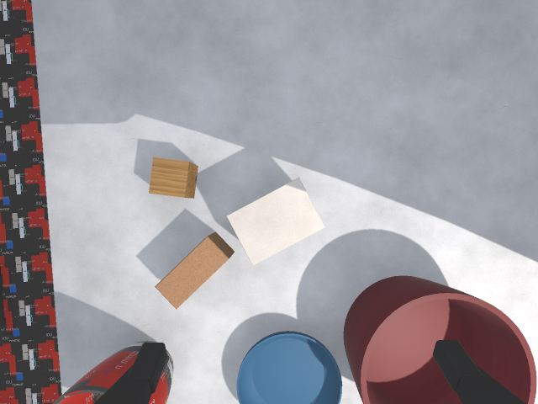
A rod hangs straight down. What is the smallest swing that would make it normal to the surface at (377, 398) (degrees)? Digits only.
85

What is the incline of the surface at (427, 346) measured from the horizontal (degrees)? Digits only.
0

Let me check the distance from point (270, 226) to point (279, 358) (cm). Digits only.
14.2

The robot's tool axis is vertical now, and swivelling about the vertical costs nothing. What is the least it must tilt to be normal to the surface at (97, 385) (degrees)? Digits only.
90

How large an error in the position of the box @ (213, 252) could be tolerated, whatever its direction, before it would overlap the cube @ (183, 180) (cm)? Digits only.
4.0

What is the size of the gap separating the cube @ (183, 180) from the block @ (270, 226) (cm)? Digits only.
4.4

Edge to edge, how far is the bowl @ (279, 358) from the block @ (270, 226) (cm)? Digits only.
7.2

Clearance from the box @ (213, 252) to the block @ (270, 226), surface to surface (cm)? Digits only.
1.8

